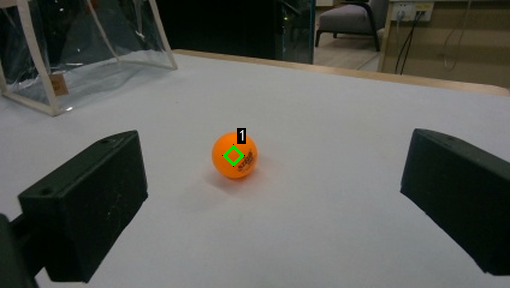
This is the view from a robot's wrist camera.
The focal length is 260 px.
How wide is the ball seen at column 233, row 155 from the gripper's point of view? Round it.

Just about 0.04 metres.

